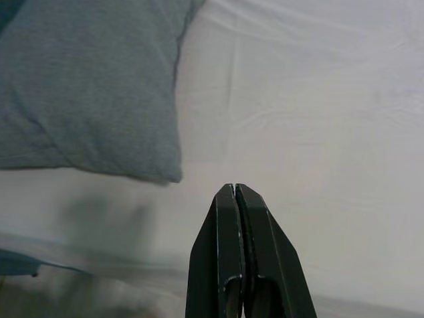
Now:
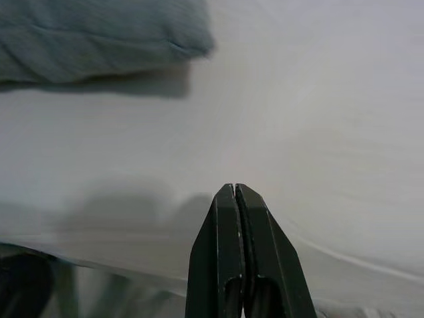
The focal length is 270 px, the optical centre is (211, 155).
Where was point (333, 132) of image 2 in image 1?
hidden
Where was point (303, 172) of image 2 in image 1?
hidden
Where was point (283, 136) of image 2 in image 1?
hidden
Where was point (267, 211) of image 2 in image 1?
on the gripper
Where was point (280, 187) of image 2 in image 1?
hidden
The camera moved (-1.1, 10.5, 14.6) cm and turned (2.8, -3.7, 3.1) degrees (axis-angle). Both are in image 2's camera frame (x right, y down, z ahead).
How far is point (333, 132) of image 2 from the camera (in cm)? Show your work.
Same point in image 1: hidden, so can't triangulate
Depth: about 16.6 cm
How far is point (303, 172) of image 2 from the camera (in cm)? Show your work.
Same point in image 1: hidden, so can't triangulate
Depth: about 15.6 cm
